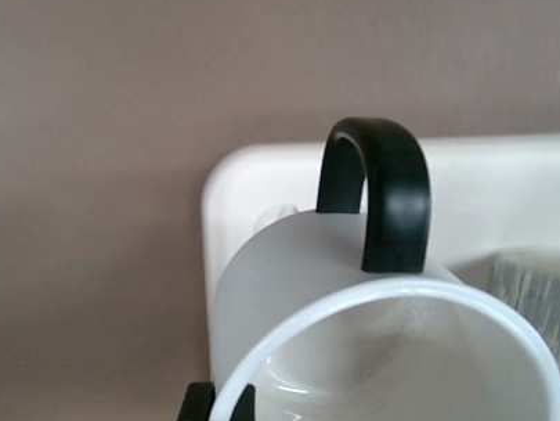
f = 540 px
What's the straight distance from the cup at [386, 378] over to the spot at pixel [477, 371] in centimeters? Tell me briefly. Straight line: 5.1 cm.
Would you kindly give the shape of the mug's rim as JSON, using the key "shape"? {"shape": "round"}
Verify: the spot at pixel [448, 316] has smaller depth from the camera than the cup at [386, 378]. Yes.
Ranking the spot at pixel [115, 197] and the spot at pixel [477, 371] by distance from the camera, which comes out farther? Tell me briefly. That would be the spot at pixel [115, 197].
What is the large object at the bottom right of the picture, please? A white mug
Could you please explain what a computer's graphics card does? A graphics card processes and produces the images shown on a computer's screen.
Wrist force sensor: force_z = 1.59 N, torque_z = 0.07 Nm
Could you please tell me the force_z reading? 1.59 N
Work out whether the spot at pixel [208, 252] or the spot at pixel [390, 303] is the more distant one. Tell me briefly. The spot at pixel [208, 252] sits farther back.
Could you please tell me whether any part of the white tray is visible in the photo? Yes, part of the white tray is visible.
